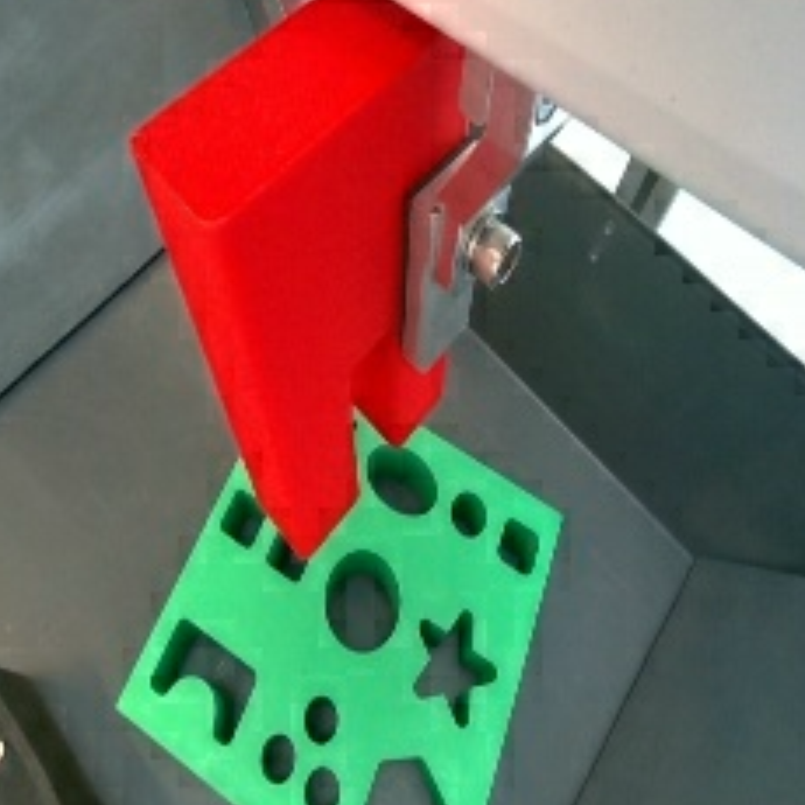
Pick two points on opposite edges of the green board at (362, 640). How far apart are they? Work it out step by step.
Real span ≈ 22.9 cm
Edges: (193, 556), (510, 714)
Span in pixels = √((510 - 193)² + (714 - 556)²) = 354 px
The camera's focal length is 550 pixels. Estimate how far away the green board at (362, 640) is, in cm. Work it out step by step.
Distance from the camera = focal length · real span / span in pixels = 550 · 22.9 / 354 = 35.6 cm
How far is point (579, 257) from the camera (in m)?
0.418
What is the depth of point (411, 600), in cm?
37.9
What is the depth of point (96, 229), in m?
0.496
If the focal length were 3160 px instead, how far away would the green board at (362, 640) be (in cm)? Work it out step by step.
Distance from the camera = focal length · real span / span in pixels = 3160 · 22.9 / 354 = 204.4 cm
